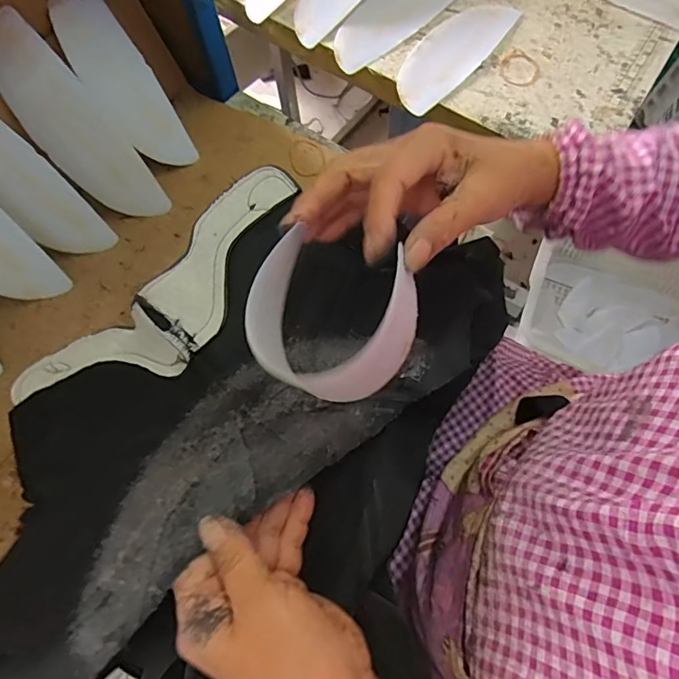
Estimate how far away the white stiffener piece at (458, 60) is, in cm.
57.0
